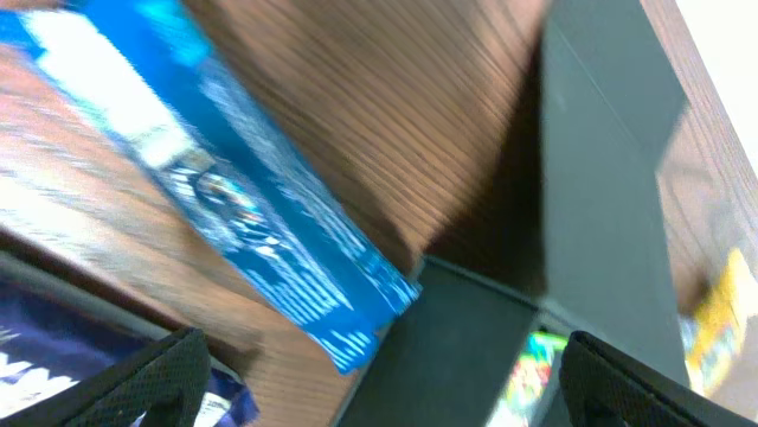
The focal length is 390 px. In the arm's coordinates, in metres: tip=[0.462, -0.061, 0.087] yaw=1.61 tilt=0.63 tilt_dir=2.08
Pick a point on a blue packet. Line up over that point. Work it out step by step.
Blue packet: at (124, 55)
Going straight down, the gripper lands at: (292, 278)
Error right in the picture ≈ -0.046 m
Error up in the picture ≈ 0.073 m
Picture right, in the arm's axes = (cos(yaw), sin(yaw)) = (cos(1.61), sin(1.61)) = (-0.039, 0.999)
Picture up, in the arm's axes = (-sin(yaw), cos(yaw)) = (-0.999, -0.039)
Move = error right × picture right + error up × picture up = -0.046 × (-0.039, 0.999) + 0.073 × (-0.999, -0.039) = (-0.071, -0.049) m
New position = tip + move = (0.462, -0.061) + (-0.071, -0.049) = (0.391, -0.110) m
Length of the move = √((-0.071)² + (-0.049)²) = 0.086 m
Lined up to begin with (within 0.02 m)? 0.086 ≥ 0.02, so no
